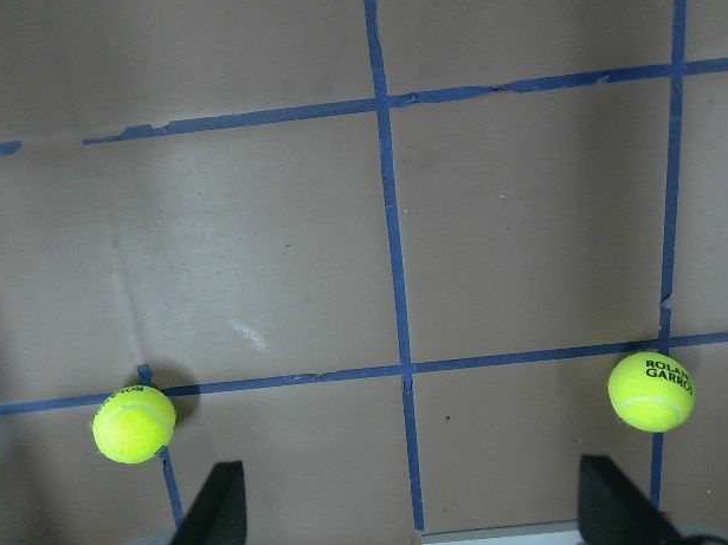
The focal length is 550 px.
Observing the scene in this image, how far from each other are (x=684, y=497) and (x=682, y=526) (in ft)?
0.122

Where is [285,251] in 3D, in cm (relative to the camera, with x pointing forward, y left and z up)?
(48.1, 6.8, 1.9)

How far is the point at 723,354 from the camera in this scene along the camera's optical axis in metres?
0.501

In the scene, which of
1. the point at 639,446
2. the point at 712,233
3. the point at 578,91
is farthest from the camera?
the point at 639,446

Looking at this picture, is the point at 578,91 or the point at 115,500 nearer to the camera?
the point at 578,91

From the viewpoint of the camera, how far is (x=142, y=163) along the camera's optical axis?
0.461 m

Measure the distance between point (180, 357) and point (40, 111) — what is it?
240 millimetres

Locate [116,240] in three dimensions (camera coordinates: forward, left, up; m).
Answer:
(0.481, 0.216, 0.028)

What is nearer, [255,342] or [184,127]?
[184,127]

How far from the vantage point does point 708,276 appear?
1.573 feet

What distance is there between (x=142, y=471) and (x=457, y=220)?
395 mm

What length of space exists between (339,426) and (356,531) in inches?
4.94

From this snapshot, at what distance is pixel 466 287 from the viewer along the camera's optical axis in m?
0.487

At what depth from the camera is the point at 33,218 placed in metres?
0.477

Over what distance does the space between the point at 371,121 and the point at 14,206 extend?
31.6 cm

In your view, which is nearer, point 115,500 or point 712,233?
point 712,233

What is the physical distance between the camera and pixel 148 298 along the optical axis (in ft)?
1.628

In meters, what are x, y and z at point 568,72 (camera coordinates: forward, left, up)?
(0.434, -0.164, 0.160)

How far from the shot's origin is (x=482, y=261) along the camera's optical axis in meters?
0.480

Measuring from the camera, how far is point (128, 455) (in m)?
0.471

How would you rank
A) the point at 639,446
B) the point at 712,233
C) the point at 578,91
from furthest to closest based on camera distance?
the point at 639,446 → the point at 712,233 → the point at 578,91

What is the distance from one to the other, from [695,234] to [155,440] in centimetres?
50.1

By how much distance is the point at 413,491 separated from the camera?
55.0 centimetres
